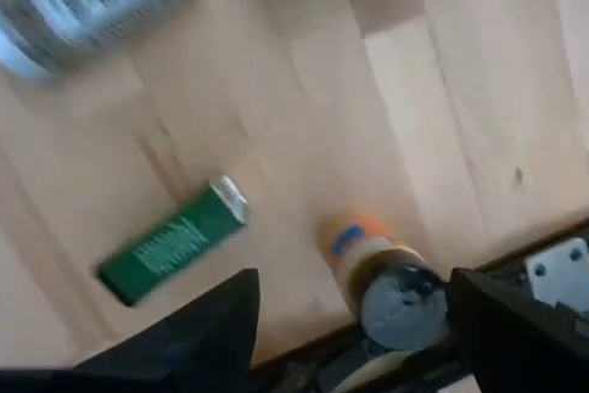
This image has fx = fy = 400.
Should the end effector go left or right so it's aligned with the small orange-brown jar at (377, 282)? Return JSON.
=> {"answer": "right"}
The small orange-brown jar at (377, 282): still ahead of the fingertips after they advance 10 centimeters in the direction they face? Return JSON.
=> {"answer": false}
